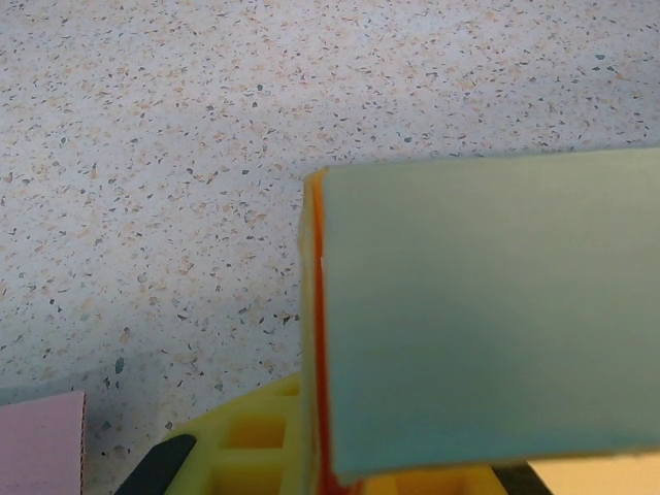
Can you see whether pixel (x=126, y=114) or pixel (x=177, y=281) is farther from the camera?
Pixel (x=126, y=114)
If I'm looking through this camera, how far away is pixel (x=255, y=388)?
137 mm
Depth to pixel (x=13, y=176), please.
185 mm
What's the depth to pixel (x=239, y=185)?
175 mm
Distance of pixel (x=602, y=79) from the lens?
190 mm
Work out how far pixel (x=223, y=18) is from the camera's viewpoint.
228 mm
